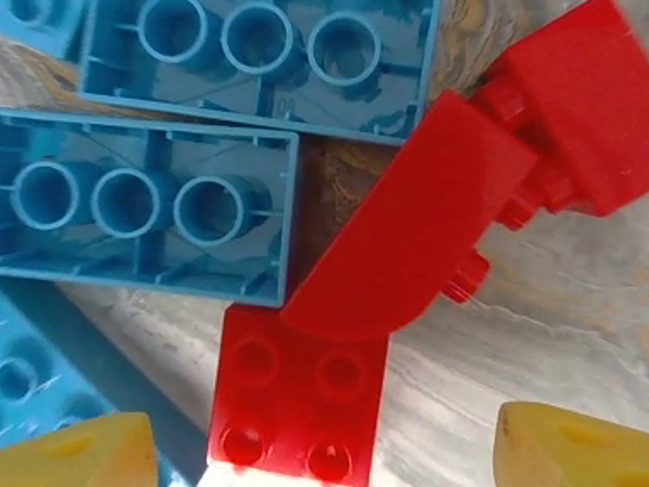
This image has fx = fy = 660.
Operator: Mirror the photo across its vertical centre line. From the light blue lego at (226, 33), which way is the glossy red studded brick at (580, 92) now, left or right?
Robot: left
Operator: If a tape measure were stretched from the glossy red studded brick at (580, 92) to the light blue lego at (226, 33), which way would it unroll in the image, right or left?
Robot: left
